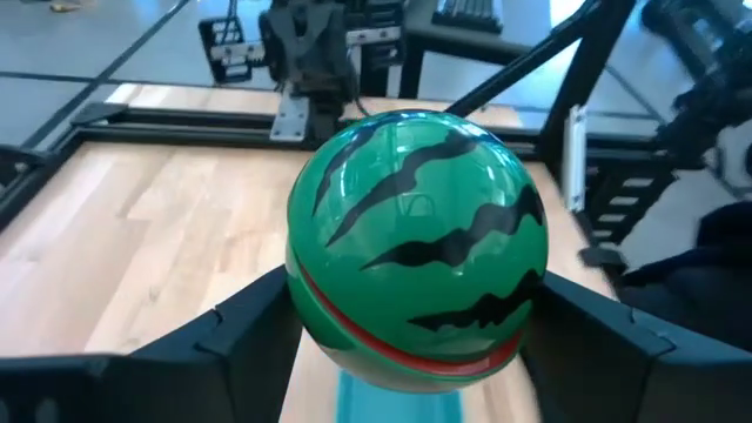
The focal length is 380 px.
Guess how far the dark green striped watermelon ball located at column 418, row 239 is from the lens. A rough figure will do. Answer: The depth is 3 inches.
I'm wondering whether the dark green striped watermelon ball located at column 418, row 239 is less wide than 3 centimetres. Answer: No.
